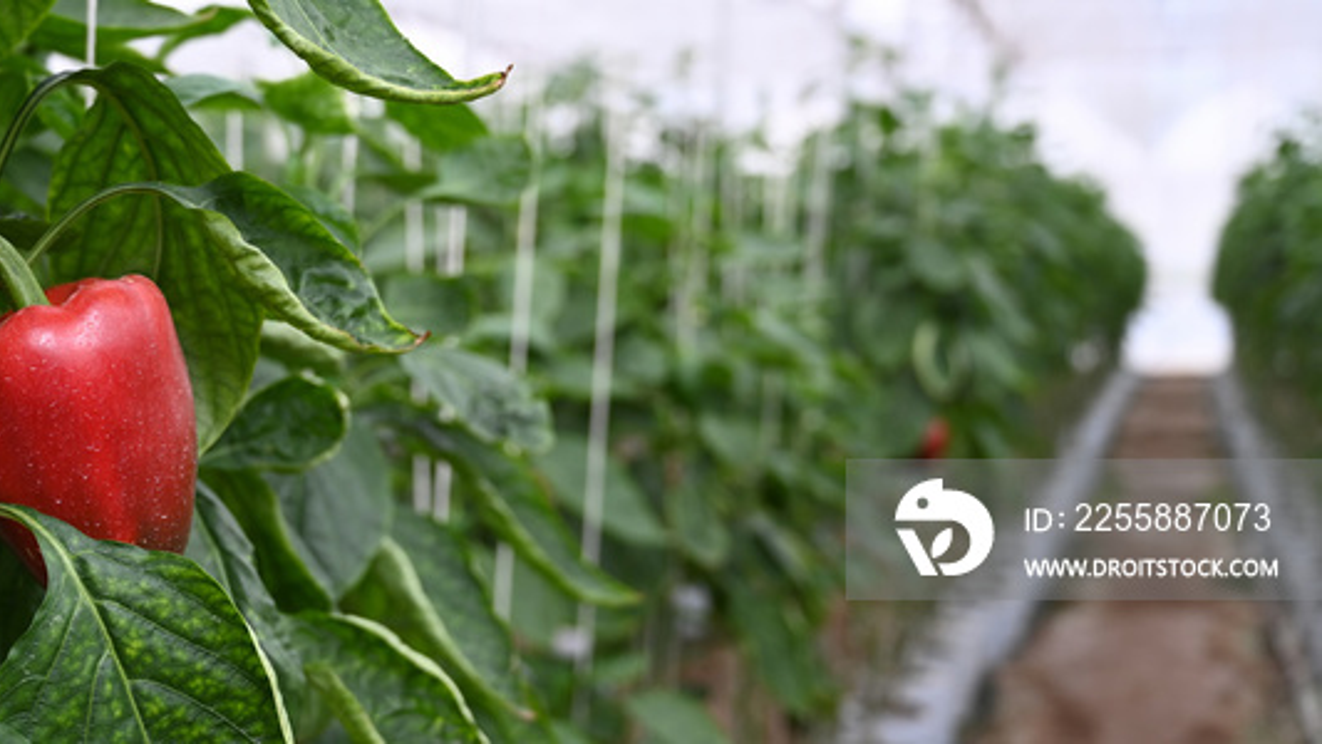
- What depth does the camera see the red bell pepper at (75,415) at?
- Close to 68.4 centimetres.
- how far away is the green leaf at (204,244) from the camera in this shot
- Maybe 77.9 centimetres.
